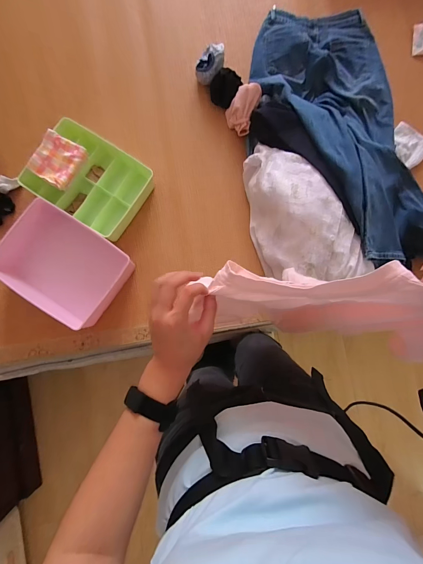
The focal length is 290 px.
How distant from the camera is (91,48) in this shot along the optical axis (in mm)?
912

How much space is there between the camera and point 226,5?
0.943 metres

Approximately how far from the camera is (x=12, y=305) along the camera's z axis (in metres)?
0.829

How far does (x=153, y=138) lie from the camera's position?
0.905m

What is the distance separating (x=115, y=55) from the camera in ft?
3.022

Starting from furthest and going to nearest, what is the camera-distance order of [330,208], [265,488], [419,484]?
[419,484], [330,208], [265,488]

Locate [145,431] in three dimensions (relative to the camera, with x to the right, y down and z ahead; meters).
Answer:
(-0.075, 0.170, 0.327)

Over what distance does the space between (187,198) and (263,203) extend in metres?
0.240

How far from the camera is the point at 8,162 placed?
87.9 cm

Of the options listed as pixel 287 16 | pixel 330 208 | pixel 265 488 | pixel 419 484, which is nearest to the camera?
pixel 265 488

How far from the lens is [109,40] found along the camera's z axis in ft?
3.023

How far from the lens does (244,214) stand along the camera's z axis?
0.881 m

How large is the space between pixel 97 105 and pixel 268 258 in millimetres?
727

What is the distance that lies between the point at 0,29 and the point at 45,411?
140.8 cm

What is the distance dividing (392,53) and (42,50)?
3.656 ft

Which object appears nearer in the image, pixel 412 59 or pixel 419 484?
pixel 412 59

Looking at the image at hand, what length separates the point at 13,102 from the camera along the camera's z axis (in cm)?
87.1

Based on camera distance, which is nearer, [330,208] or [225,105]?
[330,208]

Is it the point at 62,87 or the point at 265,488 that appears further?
the point at 62,87

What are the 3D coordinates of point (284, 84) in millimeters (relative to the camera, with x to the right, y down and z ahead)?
(209, -568, 828)

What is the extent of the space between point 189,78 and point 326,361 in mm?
1287

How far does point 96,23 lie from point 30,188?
0.582 metres

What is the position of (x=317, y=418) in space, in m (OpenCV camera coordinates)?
(0.147, 0.188, 0.397)
